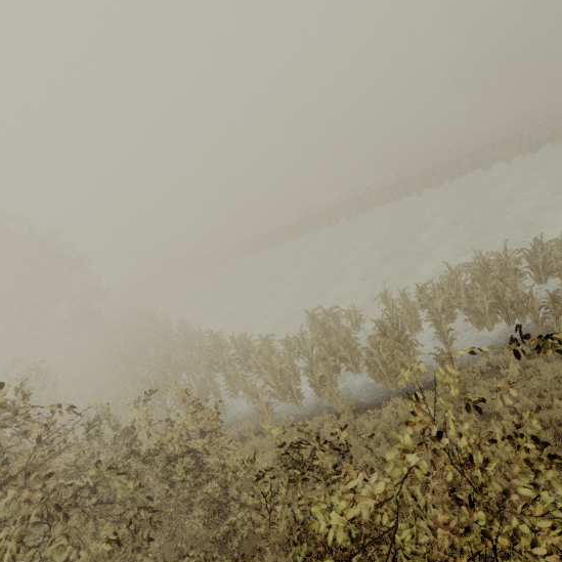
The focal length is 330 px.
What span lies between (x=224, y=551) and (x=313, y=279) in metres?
18.4

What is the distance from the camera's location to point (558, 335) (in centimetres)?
236

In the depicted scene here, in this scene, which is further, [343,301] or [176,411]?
[343,301]

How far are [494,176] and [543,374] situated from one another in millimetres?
24453

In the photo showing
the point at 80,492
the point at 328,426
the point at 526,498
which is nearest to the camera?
the point at 80,492

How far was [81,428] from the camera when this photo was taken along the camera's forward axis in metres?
15.5

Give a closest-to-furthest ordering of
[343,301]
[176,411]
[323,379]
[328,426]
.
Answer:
[328,426] → [323,379] → [176,411] → [343,301]

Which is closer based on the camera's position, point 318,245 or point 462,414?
point 462,414

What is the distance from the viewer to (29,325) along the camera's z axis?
87.4 ft

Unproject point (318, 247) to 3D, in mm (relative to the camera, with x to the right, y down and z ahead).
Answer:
(3715, -3273, 31962)

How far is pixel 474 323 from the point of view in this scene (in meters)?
10.5

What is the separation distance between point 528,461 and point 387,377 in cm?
708

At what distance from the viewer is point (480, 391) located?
7.93m

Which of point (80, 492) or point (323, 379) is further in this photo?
point (323, 379)
